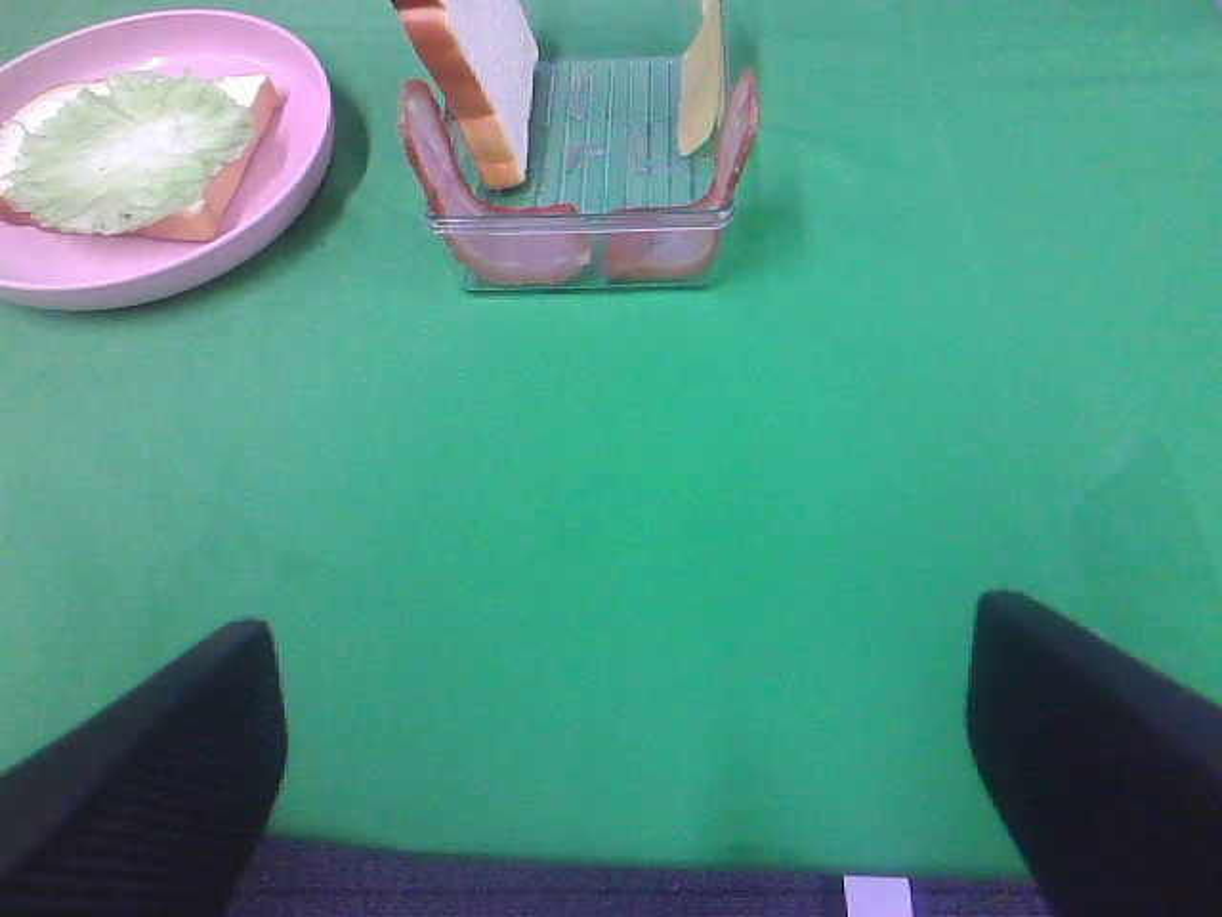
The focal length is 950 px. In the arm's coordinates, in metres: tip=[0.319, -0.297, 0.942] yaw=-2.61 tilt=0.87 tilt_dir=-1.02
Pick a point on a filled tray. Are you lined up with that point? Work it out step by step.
Filled tray: pixel (594, 237)
Spot straight below the gripper: (607, 842)
Error right in the picture ≈ -0.004 m
Error up in the picture ≈ 0.233 m
Picture right, in the arm's axes = (cos(yaw), sin(yaw)) = (cos(-2.61), sin(-2.61)) = (-0.862, -0.507)
Picture up, in the arm's axes = (-sin(yaw), cos(yaw)) = (0.507, -0.862)
Move = error right × picture right + error up × picture up = -0.004 × (-0.862, -0.507) + 0.233 × (0.507, -0.862) = (0.122, -0.199) m
Goal = tip + move = (0.319, -0.297) + (0.122, -0.199) = (0.441, -0.496) m
Distance to move = √(0.122² + (-0.199)²) = 0.233 m
Lined up (within 0.02 m)? 0.233 ≥ 0.02, so no
